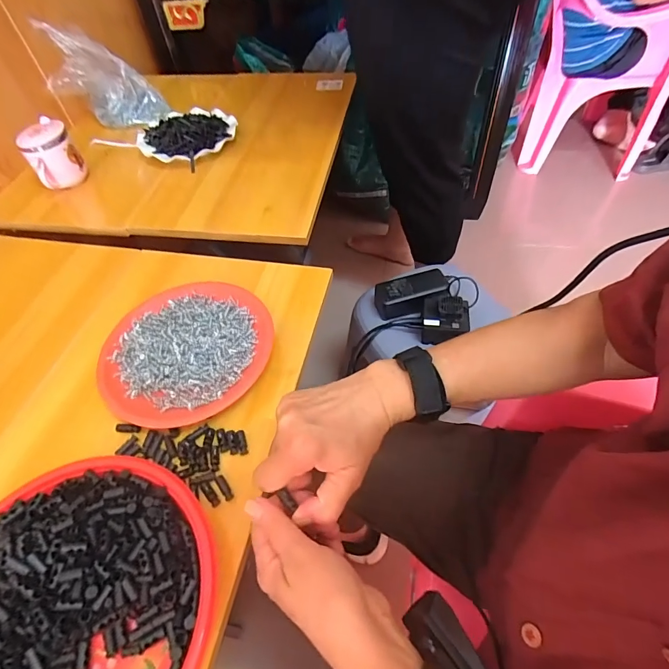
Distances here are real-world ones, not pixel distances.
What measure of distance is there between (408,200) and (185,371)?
1.994ft

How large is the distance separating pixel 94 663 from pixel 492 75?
1386mm

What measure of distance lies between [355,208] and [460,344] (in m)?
1.12

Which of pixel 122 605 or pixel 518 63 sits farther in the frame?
pixel 518 63

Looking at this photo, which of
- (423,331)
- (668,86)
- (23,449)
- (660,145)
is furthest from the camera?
(660,145)

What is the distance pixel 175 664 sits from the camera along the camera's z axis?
29.3 centimetres

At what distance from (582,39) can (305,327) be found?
135.3cm

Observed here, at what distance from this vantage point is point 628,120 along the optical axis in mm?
1500

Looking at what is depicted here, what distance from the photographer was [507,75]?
3.558 feet

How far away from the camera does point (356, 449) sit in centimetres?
29.3

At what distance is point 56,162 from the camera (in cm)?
68.0

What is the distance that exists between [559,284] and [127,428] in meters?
1.39

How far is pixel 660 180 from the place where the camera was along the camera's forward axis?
56.56 inches

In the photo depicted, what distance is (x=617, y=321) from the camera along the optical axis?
27.6cm

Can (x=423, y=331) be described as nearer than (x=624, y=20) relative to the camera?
Yes

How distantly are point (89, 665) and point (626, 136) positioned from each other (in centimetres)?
202.0

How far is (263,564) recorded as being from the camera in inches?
10.80

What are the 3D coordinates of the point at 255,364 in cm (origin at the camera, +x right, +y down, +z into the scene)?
(-8.9, 3.4, 45.0)

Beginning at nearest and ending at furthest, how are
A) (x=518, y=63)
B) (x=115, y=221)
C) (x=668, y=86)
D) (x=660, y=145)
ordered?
(x=115, y=221) → (x=518, y=63) → (x=668, y=86) → (x=660, y=145)

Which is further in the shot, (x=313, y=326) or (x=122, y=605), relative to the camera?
(x=313, y=326)

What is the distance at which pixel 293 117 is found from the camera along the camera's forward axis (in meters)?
1.02

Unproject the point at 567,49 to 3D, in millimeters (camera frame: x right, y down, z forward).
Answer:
(713, -871, 1217)

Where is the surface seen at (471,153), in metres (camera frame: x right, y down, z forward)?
(0.452, -0.594, 1.309)
